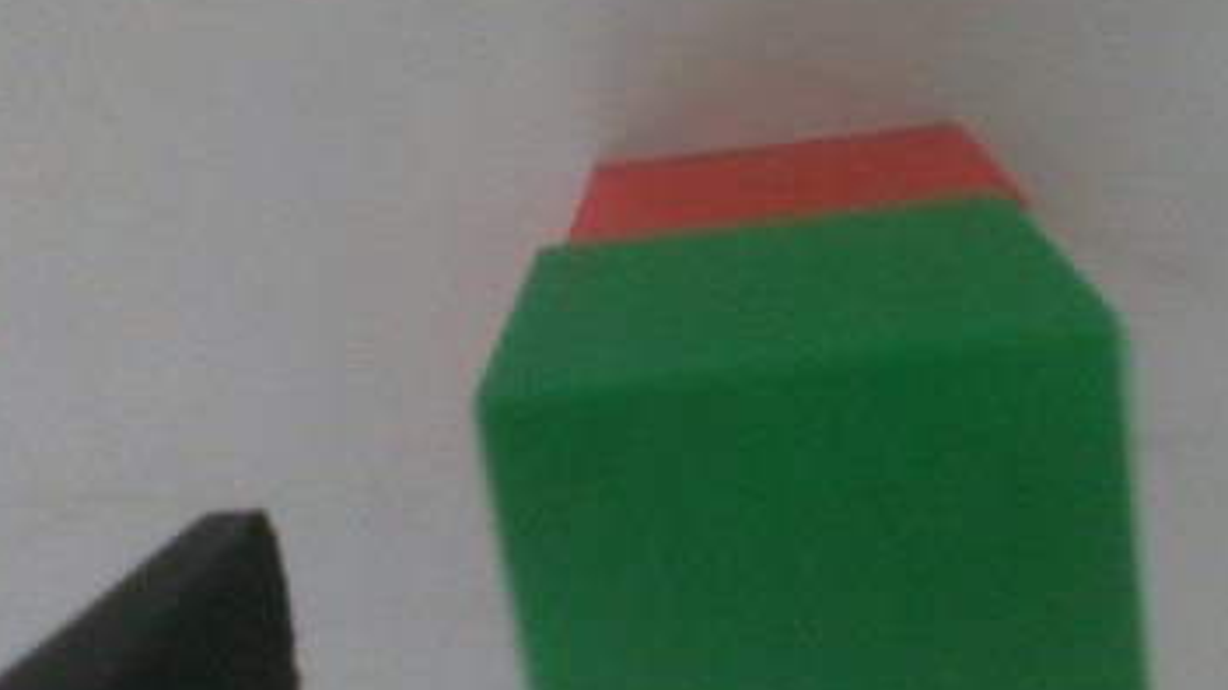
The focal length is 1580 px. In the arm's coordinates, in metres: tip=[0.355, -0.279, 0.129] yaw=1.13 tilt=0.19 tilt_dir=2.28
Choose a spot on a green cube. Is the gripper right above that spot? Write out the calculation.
Green cube: pixel (823, 530)
Going straight down, the gripper lands at: (783, 604)
Gap right in the image ≈ 0.003 m
Gap up in the image ≈ 0.006 m
Image right, in the arm's axes = (cos(yaw), sin(yaw)) = (cos(1.13), sin(1.13)) = (0.427, 0.904)
Image up, in the arm's axes = (-sin(yaw), cos(yaw)) = (-0.904, 0.427)
Move = gap right × image right + gap up × image up = 0.003 × (0.427, 0.904) + 0.006 × (-0.904, 0.427) = (-0.004, 0.005) m
Goal = tip + move = (0.355, -0.279) + (-0.004, 0.005) = (0.351, -0.274) m
Distance to move = √((-0.004)² + 0.005²) = 0.006 m
Lined up (within 0.02 m)? 0.006 < 0.02, so yes
